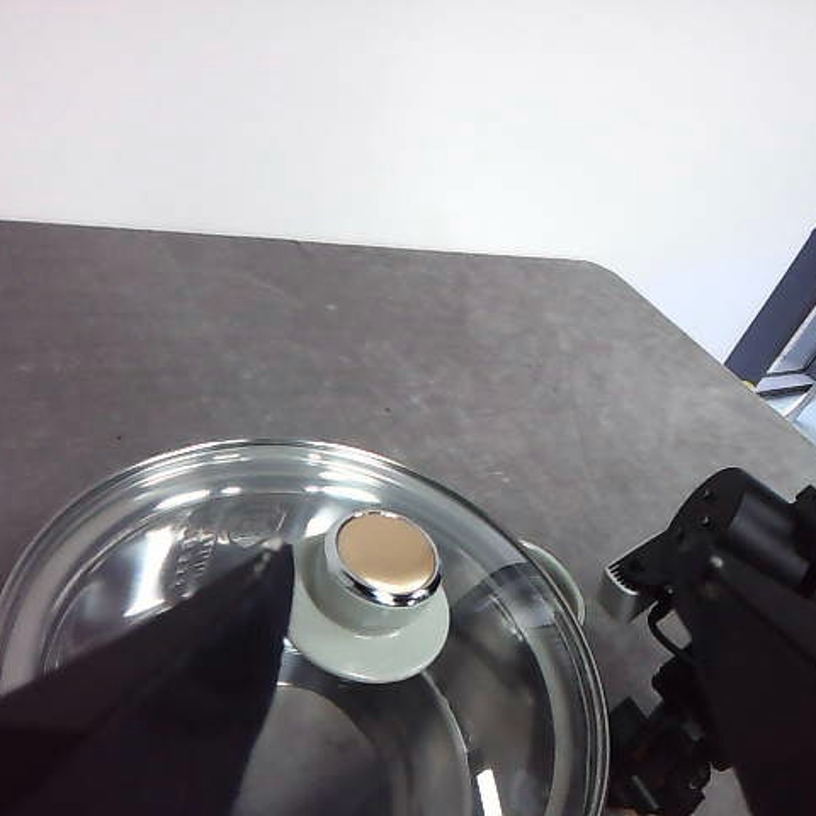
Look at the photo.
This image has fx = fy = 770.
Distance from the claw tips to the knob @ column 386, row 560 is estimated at 15.4 centimeters.
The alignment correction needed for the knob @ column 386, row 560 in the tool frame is 3.6 centimeters to the left and 7.8 centimeters down.
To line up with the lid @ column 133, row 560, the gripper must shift left.
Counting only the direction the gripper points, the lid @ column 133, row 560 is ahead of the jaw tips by 16.1 centimeters.
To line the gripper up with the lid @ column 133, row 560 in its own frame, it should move 14.5 centimeters to the left and 9.7 centimeters down.
